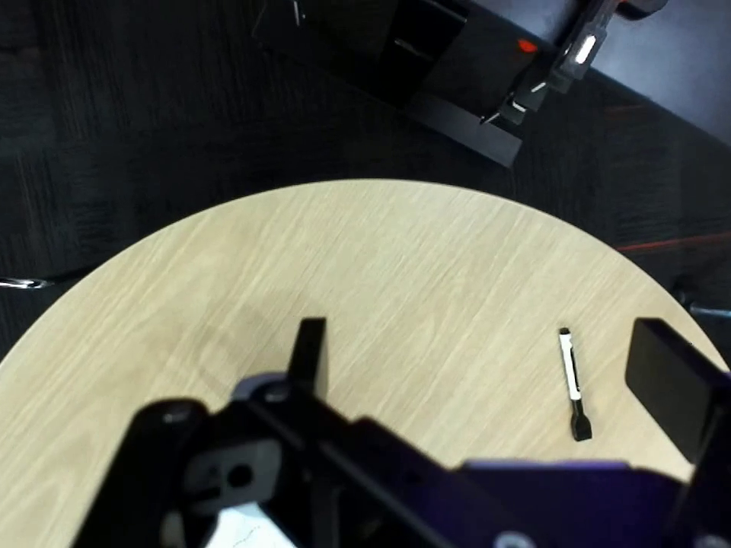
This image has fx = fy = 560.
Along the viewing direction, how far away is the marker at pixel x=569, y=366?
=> approximately 56.4 centimetres
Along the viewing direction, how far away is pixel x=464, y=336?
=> approximately 56.6 centimetres
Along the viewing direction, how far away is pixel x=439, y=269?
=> approximately 55.6 centimetres
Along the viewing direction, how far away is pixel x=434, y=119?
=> approximately 119.6 centimetres
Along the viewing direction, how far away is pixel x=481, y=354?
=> approximately 57.0 centimetres
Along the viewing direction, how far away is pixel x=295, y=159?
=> approximately 127.0 centimetres
